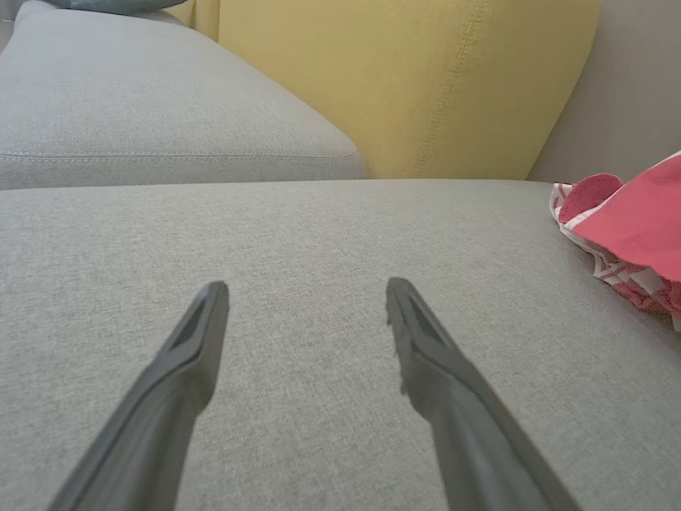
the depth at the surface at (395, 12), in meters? 0.636 meters.
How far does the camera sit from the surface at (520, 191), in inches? 21.0 inches.
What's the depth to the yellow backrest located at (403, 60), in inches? 24.7 inches.
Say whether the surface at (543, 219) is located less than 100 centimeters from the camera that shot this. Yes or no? Yes.
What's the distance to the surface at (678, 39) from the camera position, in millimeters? 602 millimeters.
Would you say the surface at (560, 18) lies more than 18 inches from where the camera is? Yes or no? Yes.
